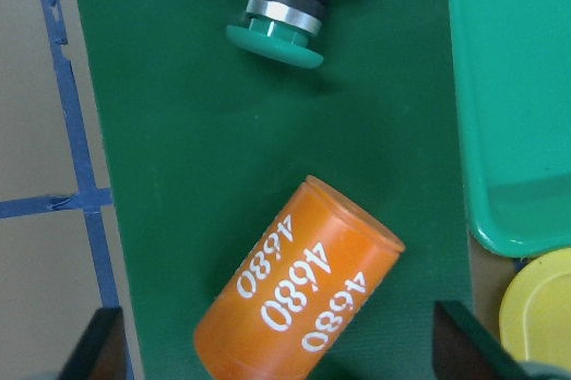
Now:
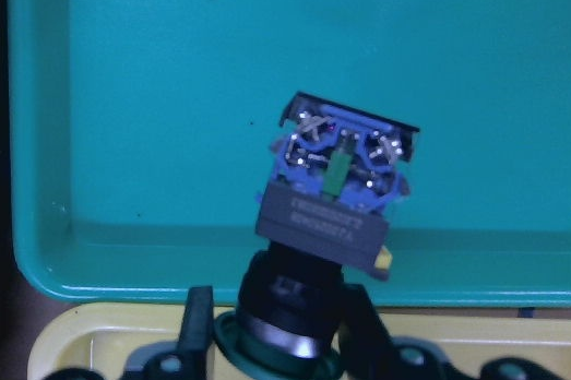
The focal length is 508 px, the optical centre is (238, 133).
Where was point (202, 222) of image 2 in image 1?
out of view
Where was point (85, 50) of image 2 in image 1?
[479, 31]
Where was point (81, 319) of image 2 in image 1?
[545, 268]
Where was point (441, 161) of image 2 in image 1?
out of view
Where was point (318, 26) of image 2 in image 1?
out of view
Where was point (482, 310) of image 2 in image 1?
out of view
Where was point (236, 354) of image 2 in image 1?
moved
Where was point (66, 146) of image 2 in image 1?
[478, 121]
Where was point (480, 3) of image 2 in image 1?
out of view
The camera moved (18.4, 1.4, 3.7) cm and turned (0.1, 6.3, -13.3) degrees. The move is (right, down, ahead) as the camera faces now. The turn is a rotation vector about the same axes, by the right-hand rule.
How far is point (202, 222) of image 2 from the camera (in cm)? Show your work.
Same point in image 1: out of view, so can't triangulate
Estimated depth ~ 26.5 cm
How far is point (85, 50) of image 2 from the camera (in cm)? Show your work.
Same point in image 1: (479, 31)
Lens distortion: small
With the camera's turn undone = (479, 31) rotated by (-0.1, -6.3, 13.3) degrees = (430, 86)
Parallax in x = 430 - 85 = 345 px
Pixels from centre = 430 - 238 = 192 px
Depth = (focal length * move right - pixels from centre * move ahead) / parallax = (508 * 18.4 - 192 * 3.7) / 345 = (9347.2 - 710.4) / 345 = 8636.8 / 345 = 25.0 cm
